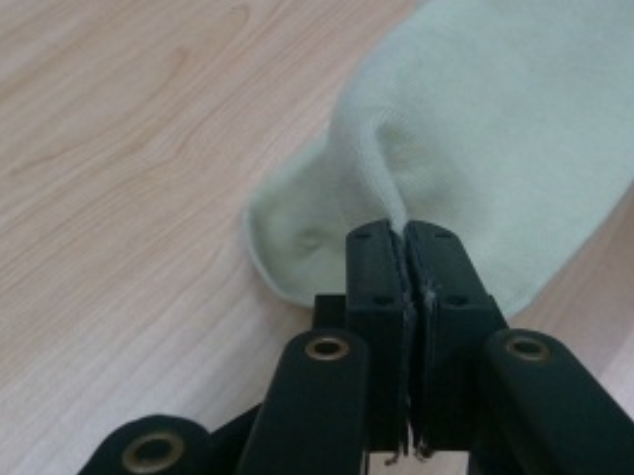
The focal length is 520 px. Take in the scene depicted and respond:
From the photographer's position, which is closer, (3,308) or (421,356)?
(421,356)

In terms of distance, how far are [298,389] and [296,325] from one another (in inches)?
5.15

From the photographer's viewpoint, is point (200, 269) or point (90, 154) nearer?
point (200, 269)

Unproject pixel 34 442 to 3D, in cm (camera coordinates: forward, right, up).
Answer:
(17.9, -9.5, -6.9)

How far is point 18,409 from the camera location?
185mm

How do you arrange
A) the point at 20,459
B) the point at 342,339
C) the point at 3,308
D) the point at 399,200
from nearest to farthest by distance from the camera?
the point at 342,339
the point at 399,200
the point at 20,459
the point at 3,308

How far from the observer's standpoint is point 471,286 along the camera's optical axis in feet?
0.259

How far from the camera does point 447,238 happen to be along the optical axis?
3.73 inches

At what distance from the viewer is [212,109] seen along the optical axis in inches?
9.76

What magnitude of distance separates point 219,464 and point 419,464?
0.411 ft

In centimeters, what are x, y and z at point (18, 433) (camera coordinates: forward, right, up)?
(18.1, -10.1, -6.6)

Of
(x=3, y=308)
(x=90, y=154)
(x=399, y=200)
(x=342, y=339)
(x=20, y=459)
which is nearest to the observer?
(x=342, y=339)

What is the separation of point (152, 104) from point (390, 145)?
0.174 metres

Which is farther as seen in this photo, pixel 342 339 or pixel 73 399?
pixel 73 399

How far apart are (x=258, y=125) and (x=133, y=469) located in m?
0.200

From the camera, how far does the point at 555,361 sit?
67 millimetres

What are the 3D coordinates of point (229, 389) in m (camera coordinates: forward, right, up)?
(0.184, -0.030, -0.054)

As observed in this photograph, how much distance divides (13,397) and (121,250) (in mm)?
64

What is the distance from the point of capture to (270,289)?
0.201 meters

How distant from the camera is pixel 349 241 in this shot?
96 mm

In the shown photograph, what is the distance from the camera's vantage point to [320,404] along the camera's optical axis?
0.061 metres

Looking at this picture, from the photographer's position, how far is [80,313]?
20.1 cm

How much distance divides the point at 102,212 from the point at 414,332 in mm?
178
